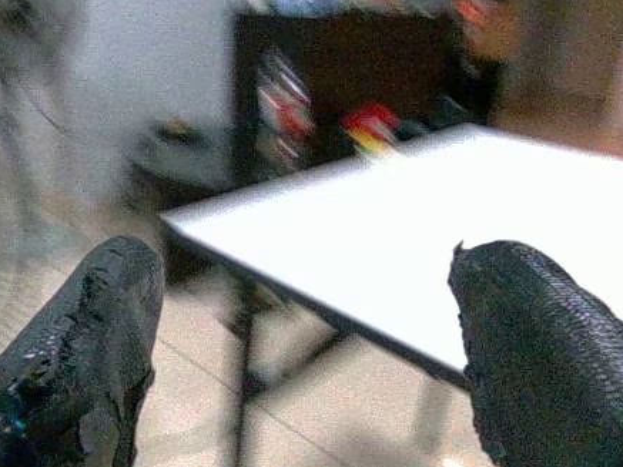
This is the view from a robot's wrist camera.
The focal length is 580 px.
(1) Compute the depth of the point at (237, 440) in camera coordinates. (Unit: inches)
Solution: Roughly 24.7 in.
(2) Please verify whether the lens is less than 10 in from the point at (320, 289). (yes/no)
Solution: No
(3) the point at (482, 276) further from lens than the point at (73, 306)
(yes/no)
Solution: Yes
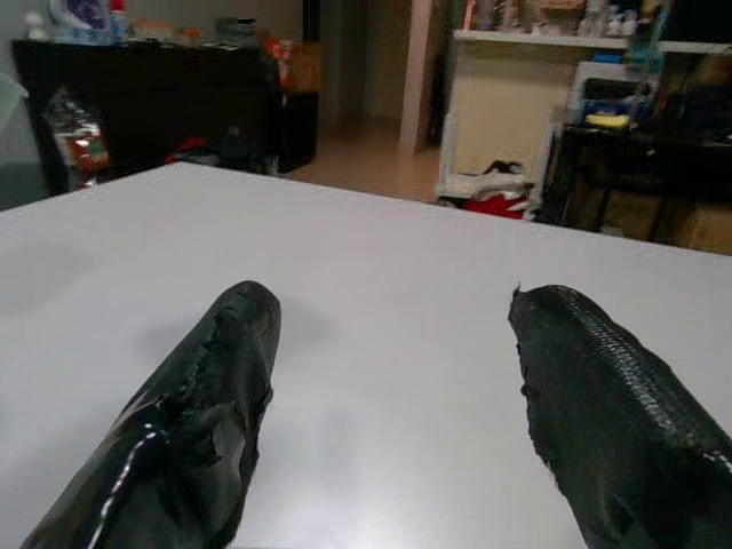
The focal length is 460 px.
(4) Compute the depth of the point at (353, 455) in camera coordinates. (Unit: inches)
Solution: Roughly 10.3 in.
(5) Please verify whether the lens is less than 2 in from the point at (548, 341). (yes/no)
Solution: No
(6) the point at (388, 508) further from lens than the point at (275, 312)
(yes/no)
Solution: Yes
